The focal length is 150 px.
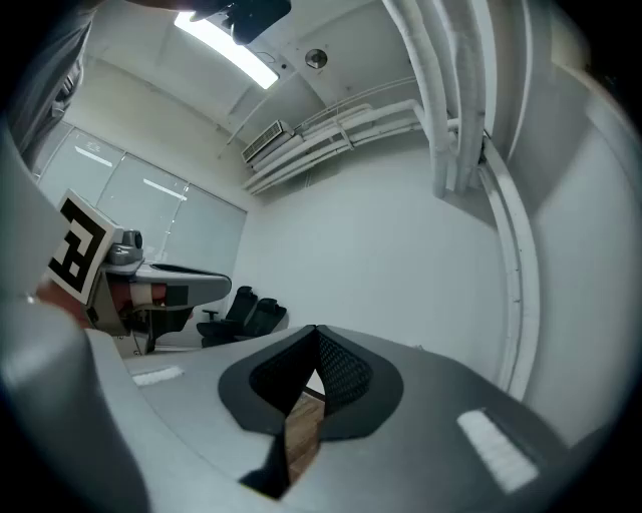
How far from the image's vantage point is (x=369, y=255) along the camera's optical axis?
1.30m

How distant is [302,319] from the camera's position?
1496 millimetres

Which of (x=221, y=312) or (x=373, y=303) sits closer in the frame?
(x=373, y=303)

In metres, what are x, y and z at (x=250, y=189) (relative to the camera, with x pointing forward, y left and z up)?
(2.377, 1.212, 1.083)

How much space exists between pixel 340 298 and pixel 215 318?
1.85 metres

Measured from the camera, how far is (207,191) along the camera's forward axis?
1.81m

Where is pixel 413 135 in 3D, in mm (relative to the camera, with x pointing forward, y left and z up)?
(1337, -1088, 1361)

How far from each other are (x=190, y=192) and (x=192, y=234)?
58.6cm

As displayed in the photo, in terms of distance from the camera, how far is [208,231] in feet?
6.09

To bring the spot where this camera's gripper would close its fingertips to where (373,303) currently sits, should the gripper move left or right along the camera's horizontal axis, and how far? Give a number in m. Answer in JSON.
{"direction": "right", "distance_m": 0.442}

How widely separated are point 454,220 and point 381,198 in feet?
2.26

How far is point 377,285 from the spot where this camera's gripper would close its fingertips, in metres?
1.20

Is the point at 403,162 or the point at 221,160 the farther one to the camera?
the point at 221,160

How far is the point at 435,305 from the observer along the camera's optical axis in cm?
89.9

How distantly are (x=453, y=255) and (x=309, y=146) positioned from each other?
5.953ft

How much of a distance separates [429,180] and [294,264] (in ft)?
5.47

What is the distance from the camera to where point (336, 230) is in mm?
1574

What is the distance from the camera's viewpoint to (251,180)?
7.096 feet

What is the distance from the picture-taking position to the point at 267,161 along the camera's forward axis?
188.3cm

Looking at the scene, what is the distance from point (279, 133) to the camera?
4.855ft

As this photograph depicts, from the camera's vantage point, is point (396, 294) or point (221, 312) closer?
point (396, 294)

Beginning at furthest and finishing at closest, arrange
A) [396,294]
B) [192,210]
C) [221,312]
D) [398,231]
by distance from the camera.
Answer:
1. [221,312]
2. [192,210]
3. [398,231]
4. [396,294]

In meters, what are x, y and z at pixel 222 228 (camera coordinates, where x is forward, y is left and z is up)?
(2.041, 1.480, 0.353)

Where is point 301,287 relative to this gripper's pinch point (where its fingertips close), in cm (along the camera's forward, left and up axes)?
(151.3, 20.0, -32.7)

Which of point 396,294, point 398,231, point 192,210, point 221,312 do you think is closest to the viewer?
point 396,294

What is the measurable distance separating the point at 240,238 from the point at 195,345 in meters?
1.74

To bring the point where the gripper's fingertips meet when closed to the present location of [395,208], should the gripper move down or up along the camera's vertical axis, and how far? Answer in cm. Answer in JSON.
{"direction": "up", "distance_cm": 45.2}
